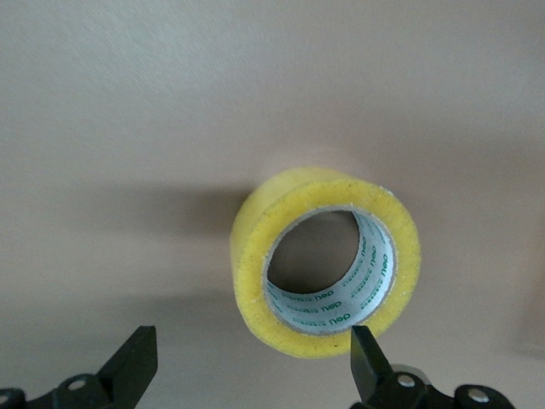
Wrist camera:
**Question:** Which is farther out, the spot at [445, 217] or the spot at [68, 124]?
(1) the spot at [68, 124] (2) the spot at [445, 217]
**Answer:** 2

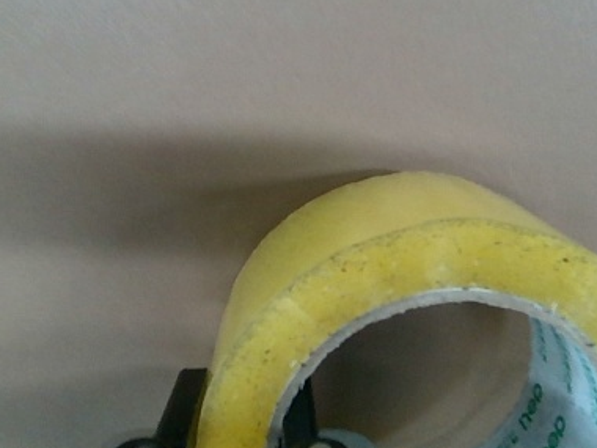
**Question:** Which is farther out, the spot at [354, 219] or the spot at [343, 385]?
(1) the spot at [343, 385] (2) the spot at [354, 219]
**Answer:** 1

